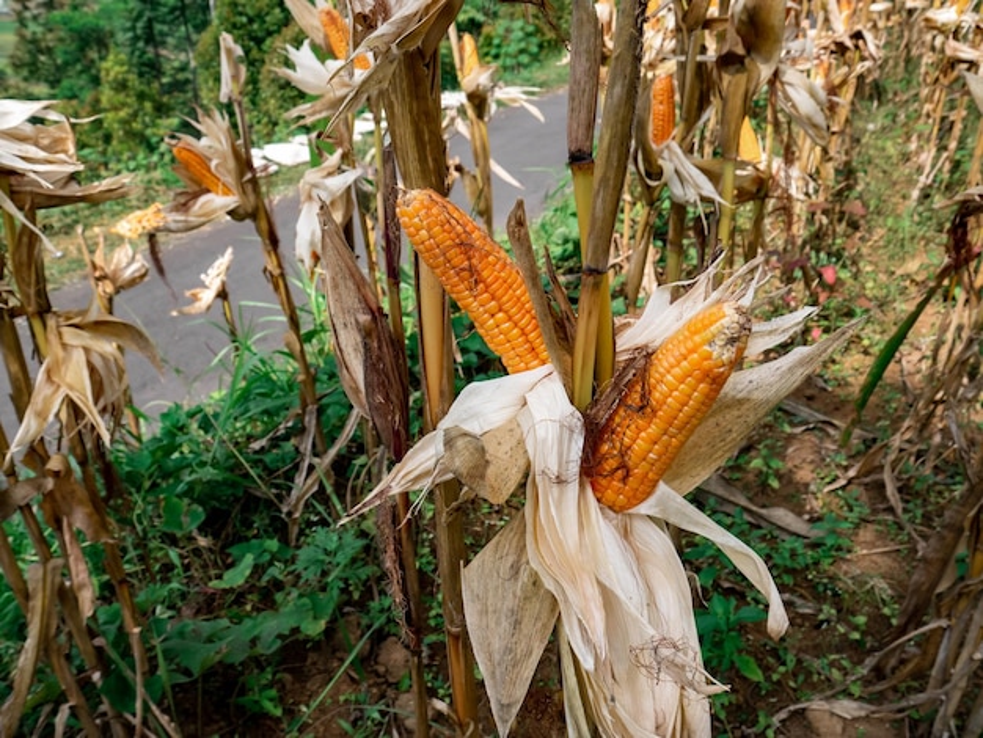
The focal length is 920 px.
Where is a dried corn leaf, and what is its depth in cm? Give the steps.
Position in the image: (365, 343)
Edge pixels: (324, 214), (402, 456)
Span in pixels = √((402 - 324)² + (456 - 214)²) = 254 px
Real span ≈ 20.8 cm
Distance from the camera = focal length × real span / span in pixels = 920 × 20.8 / 254 = 75.3 cm
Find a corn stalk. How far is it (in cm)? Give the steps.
Position in the image: (434, 336)
Edge pixels: (453, 3), (465, 732)
Span in pixels = √((465 - 453)² + (732 - 3)²) = 729 px
Real span ≈ 52.4 cm
Distance from the camera = focal length × real span / span in pixels = 920 × 52.4 / 729 = 66.1 cm
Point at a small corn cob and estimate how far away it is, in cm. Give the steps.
Position in the image: (661, 405)
Edge pixels: (595, 495), (737, 305)
Span in pixels = √((737 - 595)² + (495 - 305)²) = 237 px
Real span ≈ 16.2 cm
Distance from the camera = focal length × real span / span in pixels = 920 × 16.2 / 237 = 62.9 cm
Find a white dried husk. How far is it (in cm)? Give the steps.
Position in the image: (606, 545)
Edge pixels: (503, 734), (710, 272)
Span in pixels = √((710 - 503)² + (734 - 272)²) = 506 px
Real span ≈ 36.3 cm
Distance from the camera = focal length × real span / span in pixels = 920 × 36.3 / 506 = 66.0 cm
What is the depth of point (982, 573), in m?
1.11
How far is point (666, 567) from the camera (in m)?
0.67
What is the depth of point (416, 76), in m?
0.61
